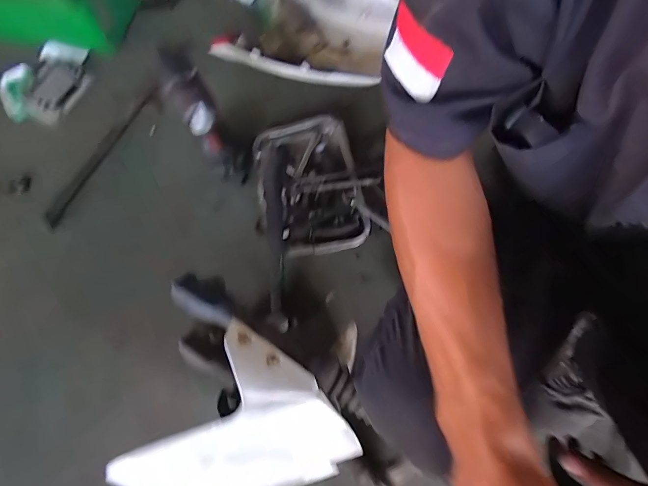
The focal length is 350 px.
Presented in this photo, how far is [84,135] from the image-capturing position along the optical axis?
0.79 m

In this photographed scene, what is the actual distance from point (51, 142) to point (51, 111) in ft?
1.12

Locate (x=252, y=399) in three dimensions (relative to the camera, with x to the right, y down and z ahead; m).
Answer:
(-0.087, 0.191, 0.429)

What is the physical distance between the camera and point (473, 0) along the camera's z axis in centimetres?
20.2

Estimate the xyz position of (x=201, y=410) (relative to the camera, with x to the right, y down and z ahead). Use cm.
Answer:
(-26.5, 36.1, 75.7)

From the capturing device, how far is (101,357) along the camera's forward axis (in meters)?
0.71

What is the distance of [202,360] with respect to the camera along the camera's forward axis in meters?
0.64

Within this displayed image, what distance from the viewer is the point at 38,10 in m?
0.86

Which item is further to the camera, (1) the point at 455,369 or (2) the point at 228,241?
(2) the point at 228,241

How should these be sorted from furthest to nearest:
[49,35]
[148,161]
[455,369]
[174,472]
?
[49,35], [148,161], [174,472], [455,369]

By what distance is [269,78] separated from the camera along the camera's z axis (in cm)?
83.7

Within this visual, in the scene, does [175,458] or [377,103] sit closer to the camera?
[175,458]

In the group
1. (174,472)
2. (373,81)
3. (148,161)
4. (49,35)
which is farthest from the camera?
(49,35)

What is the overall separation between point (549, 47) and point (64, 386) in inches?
34.84

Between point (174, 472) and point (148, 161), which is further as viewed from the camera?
point (148, 161)

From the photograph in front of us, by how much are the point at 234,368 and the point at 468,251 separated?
0.33 metres

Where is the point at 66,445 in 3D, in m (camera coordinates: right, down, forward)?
(-0.487, 0.383, 0.664)

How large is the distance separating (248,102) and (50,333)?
64.0cm

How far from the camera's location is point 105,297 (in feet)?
2.30

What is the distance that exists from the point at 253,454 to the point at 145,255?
0.46m

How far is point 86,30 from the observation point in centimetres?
101.1

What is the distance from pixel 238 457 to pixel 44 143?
3.805 ft

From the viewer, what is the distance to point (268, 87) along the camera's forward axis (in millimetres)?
849
